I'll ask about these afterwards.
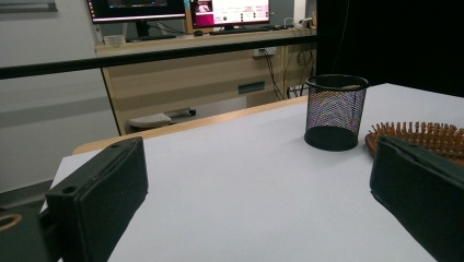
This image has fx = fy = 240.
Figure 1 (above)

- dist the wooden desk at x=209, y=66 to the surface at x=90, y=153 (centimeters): 120
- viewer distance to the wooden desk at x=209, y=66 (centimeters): 151
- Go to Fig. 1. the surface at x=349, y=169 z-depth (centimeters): 32
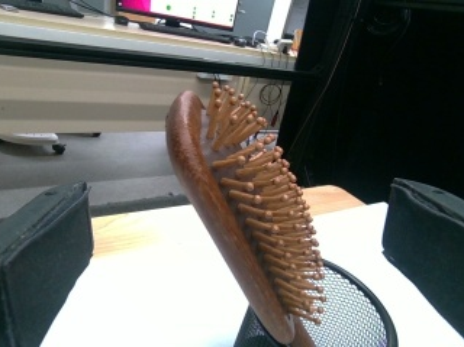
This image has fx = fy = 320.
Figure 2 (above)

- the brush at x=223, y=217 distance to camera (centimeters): 11
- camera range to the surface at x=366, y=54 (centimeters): 135
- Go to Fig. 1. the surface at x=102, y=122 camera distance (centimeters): 135
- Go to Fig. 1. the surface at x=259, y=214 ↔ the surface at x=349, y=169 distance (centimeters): 15
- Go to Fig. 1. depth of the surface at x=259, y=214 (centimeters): 25
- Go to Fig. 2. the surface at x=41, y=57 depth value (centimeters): 79
